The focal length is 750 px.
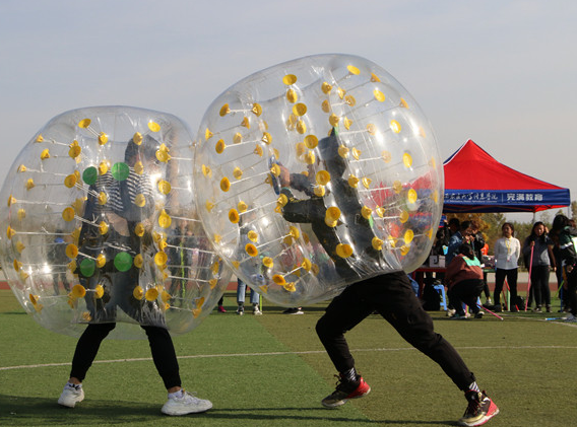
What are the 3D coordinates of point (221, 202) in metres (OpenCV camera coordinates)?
(-0.43, -0.07, 4.82)

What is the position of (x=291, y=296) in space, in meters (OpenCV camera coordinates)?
(0.02, 0.55, 4.91)

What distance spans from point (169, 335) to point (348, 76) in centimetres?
237

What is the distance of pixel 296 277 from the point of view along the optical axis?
481 cm

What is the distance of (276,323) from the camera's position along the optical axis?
12.2 metres

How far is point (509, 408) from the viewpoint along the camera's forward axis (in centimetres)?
560

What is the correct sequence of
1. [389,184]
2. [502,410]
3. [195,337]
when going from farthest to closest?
[195,337]
[502,410]
[389,184]

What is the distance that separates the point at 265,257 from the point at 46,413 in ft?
7.45

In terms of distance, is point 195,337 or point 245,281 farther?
point 195,337

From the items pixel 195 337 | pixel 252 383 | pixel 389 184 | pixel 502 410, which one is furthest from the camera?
pixel 195 337

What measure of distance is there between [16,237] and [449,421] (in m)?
3.31

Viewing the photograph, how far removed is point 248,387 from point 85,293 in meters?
1.94

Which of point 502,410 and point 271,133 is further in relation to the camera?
point 502,410

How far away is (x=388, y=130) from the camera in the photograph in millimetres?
4723

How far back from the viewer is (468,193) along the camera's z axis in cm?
1628

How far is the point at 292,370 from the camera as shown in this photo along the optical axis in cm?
731

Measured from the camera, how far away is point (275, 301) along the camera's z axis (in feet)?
16.7

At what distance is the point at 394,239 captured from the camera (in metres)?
4.75

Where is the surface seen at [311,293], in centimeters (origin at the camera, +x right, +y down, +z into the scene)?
(15, 52, 486)

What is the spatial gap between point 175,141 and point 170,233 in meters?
0.71

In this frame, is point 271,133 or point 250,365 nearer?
point 271,133

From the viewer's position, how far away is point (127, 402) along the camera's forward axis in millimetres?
5983

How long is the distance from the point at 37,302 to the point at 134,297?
2.56 ft
